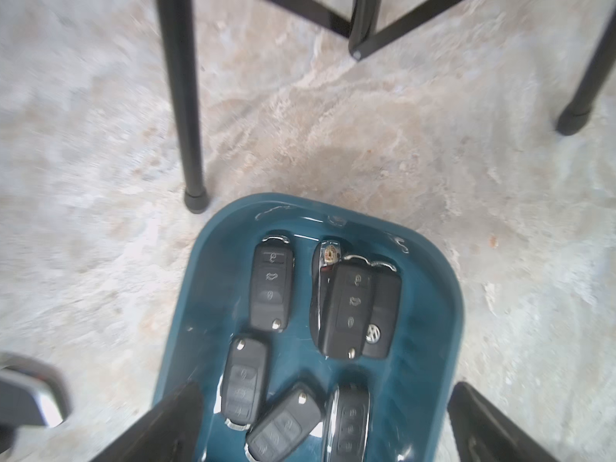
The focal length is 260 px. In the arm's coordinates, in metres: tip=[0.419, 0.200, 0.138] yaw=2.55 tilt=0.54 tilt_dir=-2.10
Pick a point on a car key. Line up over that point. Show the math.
Car key: at (247, 363)
Going straight down, the gripper lands at: (329, 328)
Gap right in the image: about -0.065 m
Gap up in the image: about -0.032 m
Image right, in the arm's axes = (cos(yaw), sin(yaw)) = (cos(2.55), sin(2.55)) = (-0.830, 0.558)
Image up, in the arm's axes = (-sin(yaw), cos(yaw)) = (-0.558, -0.830)
Move = gap right * image right + gap up * image up = -0.065 * (-0.830, 0.558) + (-0.032) * (-0.558, -0.830) = (0.072, -0.010) m
New position = tip + move = (0.419, 0.200) + (0.072, -0.010) = (0.491, 0.190) m
Length of the move = sqrt(0.072^2 + (-0.010)^2) = 0.073 m
Lined up to begin with (within 0.02 m)? 0.073 >= 0.02, so no
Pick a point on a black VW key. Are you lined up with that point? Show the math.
Black VW key: at (347, 307)
Going straight down, the gripper lands at: (329, 328)
Gap right in the image: about 0.012 m
Gap up in the image: about 0.014 m
Image right, in the arm's axes = (cos(yaw), sin(yaw)) = (cos(2.55), sin(2.55)) = (-0.830, 0.558)
Image up, in the arm's axes = (-sin(yaw), cos(yaw)) = (-0.558, -0.830)
Move = gap right * image right + gap up * image up = 0.012 * (-0.830, 0.558) + 0.014 * (-0.558, -0.830) = (-0.018, -0.005) m
New position = tip + move = (0.419, 0.200) + (-0.018, -0.005) = (0.401, 0.195) m
Length of the move = sqrt((-0.018)^2 + (-0.005)^2) = 0.019 m
Lined up (within 0.02 m)? 0.019 < 0.02, so yes
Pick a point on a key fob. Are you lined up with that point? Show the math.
Key fob: at (293, 416)
Going straight down, the gripper lands at: (329, 328)
Gap right in the image: about -0.029 m
Gap up in the image: about -0.069 m
Image right, in the arm's axes = (cos(yaw), sin(yaw)) = (cos(2.55), sin(2.55)) = (-0.830, 0.558)
Image up, in the arm's axes = (-sin(yaw), cos(yaw)) = (-0.558, -0.830)
Move = gap right * image right + gap up * image up = -0.029 * (-0.830, 0.558) + (-0.069) * (-0.558, -0.830) = (0.063, 0.041) m
New position = tip + move = (0.419, 0.200) + (0.063, 0.041) = (0.482, 0.241) m
Length of the move = sqrt(0.063^2 + 0.041^2) = 0.075 m
Lined up (within 0.02 m)? 0.075 >= 0.02, so no
